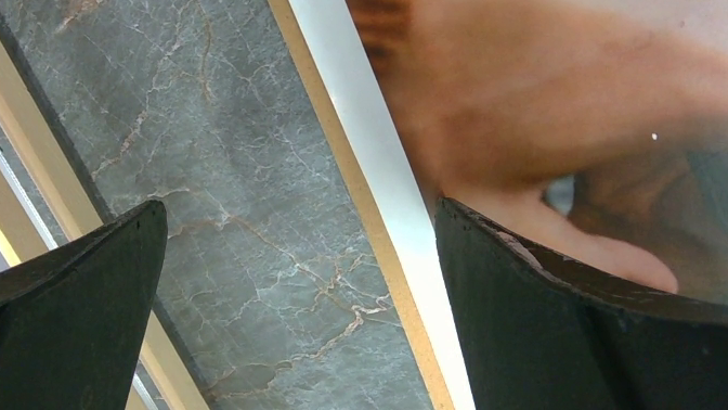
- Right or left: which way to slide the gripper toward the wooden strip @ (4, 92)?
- left
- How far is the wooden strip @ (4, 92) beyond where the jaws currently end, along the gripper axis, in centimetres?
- about 6.4 centimetres
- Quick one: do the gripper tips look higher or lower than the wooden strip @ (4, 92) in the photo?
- lower
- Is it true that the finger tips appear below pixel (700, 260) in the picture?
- no
